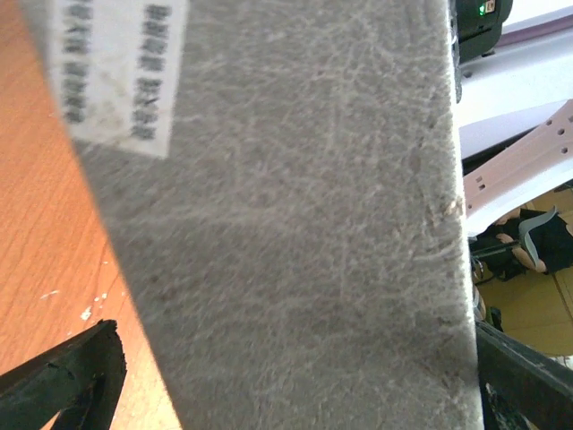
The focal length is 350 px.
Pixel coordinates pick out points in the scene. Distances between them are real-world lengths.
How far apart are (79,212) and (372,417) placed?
24.6cm

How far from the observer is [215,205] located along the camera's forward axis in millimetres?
66

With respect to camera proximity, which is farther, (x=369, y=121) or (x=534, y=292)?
(x=534, y=292)

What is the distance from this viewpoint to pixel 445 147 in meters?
0.064

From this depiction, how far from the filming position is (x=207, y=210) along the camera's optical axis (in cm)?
6.6

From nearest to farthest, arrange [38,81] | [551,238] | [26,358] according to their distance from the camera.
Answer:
[26,358] → [38,81] → [551,238]

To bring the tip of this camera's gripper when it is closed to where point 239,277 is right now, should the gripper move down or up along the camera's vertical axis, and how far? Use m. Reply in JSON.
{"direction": "up", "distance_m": 0.023}

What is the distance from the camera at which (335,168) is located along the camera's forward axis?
0.064 meters

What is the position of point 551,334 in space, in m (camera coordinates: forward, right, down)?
(2.171, 1.677, 0.742)

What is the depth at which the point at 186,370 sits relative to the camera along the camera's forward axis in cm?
7.4

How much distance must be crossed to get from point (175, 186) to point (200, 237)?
0.036 feet

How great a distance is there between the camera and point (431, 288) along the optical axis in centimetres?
7.1

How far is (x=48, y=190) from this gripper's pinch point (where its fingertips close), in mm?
226

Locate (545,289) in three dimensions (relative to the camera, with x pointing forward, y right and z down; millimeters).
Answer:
(2360, 1786, 501)

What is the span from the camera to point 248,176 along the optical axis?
6.4 centimetres

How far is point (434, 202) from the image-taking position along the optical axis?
2.63 inches

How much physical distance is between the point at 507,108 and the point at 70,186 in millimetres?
326

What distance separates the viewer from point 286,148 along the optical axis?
6.3 cm

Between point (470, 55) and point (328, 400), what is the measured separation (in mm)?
234

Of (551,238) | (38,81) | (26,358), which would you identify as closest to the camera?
(26,358)

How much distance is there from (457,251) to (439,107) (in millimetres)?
28

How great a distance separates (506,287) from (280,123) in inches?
117.97

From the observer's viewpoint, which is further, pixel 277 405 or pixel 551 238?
pixel 551 238

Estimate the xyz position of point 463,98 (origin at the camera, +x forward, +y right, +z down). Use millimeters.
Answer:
(246, 127, -83)

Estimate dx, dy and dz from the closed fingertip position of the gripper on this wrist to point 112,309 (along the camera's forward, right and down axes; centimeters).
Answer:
(14.9, -12.1, 3.1)

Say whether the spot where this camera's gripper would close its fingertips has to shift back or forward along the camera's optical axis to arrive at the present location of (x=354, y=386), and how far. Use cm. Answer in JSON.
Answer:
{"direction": "back", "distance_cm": 1.9}
